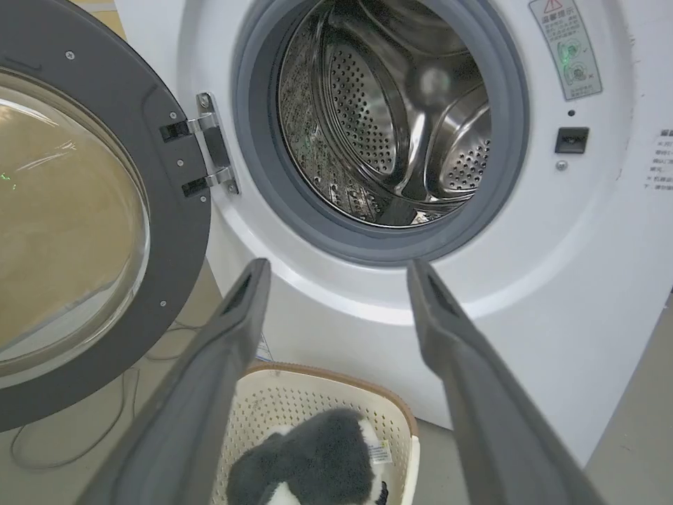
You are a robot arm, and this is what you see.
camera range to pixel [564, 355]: 14.6 in
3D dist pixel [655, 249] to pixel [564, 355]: 5.9 in
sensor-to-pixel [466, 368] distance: 2.9 in
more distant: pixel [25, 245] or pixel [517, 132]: pixel [25, 245]
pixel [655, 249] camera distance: 10.8 in
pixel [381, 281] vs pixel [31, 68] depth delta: 6.4 in
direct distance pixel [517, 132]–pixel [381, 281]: 9.4 in
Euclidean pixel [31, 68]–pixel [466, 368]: 16.8 in
